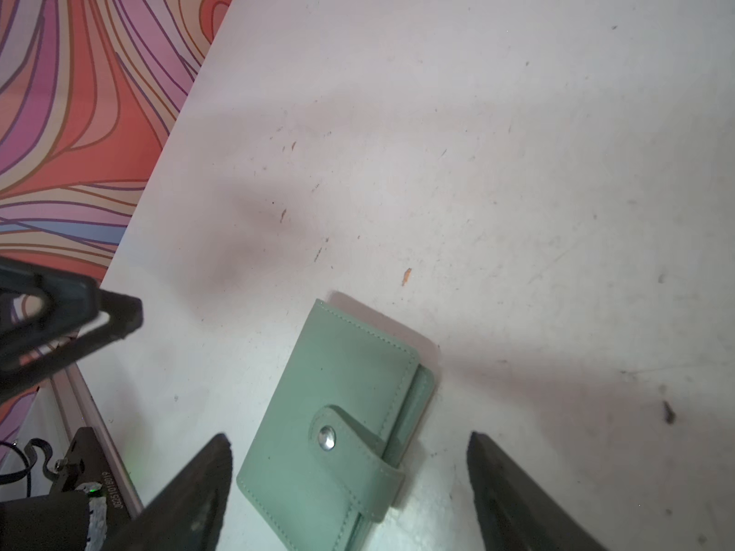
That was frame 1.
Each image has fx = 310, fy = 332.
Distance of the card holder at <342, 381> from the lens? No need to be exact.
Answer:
6 in
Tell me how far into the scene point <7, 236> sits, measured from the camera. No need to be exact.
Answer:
14 in
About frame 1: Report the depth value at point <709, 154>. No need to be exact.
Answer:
5 in
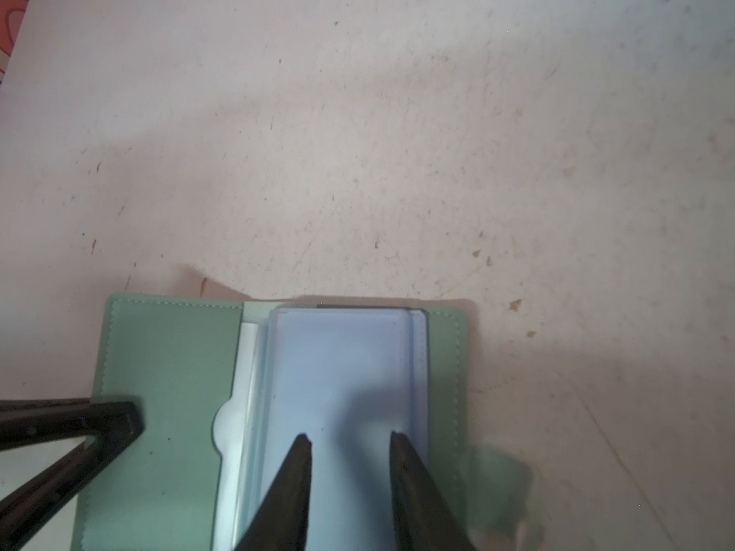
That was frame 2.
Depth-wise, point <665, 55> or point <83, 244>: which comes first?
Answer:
point <665, 55>
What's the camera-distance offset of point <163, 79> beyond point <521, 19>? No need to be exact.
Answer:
4 in
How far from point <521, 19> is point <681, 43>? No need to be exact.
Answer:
2 in
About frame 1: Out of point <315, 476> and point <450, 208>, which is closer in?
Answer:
point <315, 476>
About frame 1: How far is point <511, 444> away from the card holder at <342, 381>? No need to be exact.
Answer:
3 in
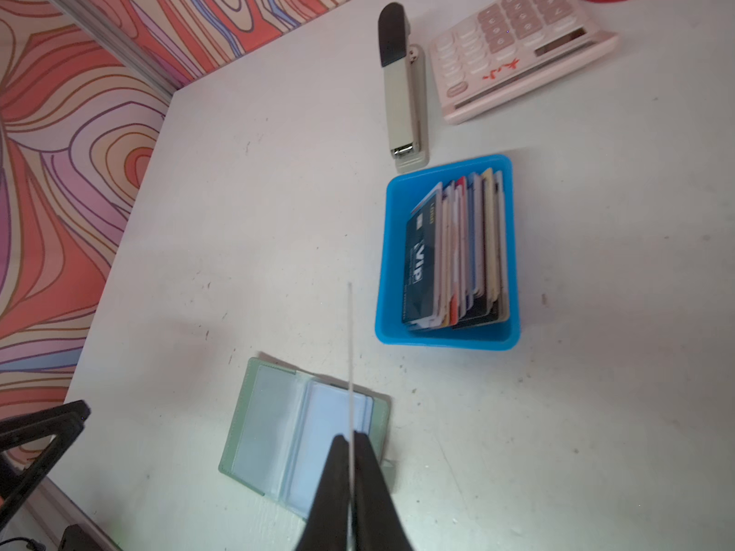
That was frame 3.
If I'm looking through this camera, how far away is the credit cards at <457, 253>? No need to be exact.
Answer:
9 in
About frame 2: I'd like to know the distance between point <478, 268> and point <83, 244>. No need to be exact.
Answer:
11 in
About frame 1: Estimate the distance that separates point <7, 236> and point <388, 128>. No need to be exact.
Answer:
20 in
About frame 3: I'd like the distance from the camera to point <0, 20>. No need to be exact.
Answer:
18 in
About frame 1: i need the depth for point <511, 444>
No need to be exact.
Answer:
5 in
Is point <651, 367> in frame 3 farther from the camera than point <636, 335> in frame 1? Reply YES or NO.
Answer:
YES
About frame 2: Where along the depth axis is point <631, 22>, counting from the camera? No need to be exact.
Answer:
4 in
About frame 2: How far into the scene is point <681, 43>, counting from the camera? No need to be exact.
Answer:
4 in
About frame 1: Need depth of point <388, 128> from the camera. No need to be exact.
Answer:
8 in
